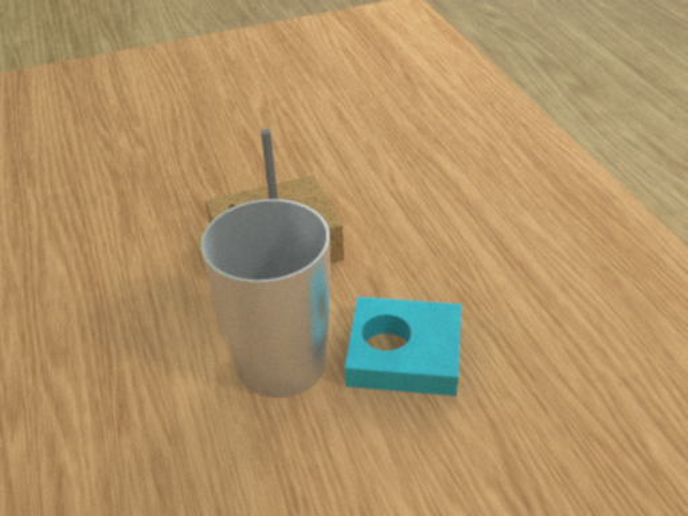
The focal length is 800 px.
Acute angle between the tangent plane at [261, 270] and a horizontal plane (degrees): 86°
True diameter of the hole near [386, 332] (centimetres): 3.4 centimeters
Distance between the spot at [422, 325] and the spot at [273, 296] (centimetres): 13.4 centimeters
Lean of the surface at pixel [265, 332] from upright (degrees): 3°
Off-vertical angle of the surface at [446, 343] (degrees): 90°
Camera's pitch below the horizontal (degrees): 41°
